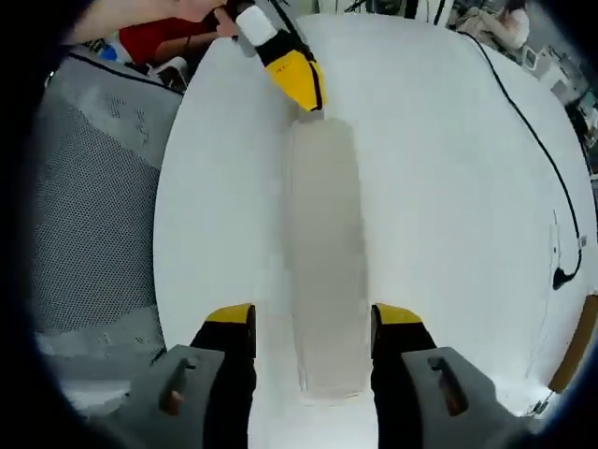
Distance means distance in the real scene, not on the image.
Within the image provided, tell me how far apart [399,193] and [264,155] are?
13.4cm

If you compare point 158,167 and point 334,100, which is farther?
point 158,167

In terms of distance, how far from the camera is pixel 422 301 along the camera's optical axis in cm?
14.5

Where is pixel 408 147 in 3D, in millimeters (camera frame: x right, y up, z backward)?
(99, 71, -167)

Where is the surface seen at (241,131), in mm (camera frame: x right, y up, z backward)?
(-75, 100, -199)

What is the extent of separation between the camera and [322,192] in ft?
0.568

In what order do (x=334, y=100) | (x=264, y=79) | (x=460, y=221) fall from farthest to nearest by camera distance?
(x=264, y=79), (x=334, y=100), (x=460, y=221)

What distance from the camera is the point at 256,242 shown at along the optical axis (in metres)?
0.176

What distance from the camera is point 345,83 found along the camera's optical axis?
189 mm

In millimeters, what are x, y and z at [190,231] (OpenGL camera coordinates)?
(-130, -13, -191)

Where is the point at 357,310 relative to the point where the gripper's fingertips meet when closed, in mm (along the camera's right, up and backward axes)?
(31, -21, -25)

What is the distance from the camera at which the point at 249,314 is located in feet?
0.307

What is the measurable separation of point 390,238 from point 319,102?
0.126 metres

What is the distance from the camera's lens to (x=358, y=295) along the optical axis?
154mm

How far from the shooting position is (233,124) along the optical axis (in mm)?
203

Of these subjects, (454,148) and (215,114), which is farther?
(215,114)

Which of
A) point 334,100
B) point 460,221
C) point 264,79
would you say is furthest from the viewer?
point 264,79

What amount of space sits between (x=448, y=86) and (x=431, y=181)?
162mm

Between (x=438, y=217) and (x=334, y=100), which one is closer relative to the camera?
(x=438, y=217)

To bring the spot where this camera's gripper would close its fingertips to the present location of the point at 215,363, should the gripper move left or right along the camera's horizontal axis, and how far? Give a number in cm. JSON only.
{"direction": "left", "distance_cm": 4.5}

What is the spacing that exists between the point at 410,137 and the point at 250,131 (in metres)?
0.170

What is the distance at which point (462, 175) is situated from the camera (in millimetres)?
154

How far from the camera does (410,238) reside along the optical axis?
0.156 meters

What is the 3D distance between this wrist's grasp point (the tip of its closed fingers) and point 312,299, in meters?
0.035

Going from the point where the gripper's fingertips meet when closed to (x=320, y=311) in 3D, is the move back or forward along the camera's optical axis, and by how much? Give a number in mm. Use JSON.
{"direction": "forward", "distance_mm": 29}

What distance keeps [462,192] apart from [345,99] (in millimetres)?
157

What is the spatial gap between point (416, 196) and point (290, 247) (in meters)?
0.123
